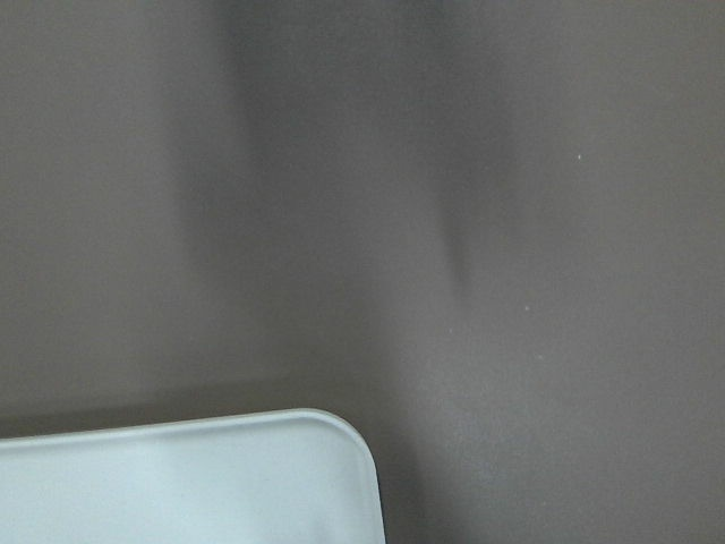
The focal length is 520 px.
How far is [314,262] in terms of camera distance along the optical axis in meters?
0.249

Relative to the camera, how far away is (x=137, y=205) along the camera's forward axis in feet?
0.818

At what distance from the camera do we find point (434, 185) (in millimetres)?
242

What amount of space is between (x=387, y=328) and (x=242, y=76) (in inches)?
5.31

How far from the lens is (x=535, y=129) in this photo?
237 millimetres

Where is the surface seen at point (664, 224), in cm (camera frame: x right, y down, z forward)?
(13.8, -2.1, 24.0)

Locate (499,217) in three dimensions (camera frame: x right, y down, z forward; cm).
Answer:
(6.3, -2.5, 24.3)

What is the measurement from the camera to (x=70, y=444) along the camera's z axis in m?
0.264

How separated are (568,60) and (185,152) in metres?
0.179

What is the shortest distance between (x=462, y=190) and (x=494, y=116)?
0.036 meters

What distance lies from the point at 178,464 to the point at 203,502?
0.078ft

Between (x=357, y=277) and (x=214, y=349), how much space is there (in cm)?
7.9

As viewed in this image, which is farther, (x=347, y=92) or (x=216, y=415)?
(x=216, y=415)

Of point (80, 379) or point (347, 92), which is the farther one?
point (80, 379)

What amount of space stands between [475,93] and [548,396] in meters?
0.147

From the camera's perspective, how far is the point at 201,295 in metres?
0.254

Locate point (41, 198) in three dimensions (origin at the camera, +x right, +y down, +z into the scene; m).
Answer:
(-0.155, -0.034, 0.251)

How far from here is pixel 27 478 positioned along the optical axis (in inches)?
10.53

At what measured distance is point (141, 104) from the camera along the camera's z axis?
0.243m

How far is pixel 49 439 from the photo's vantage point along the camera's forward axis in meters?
0.260
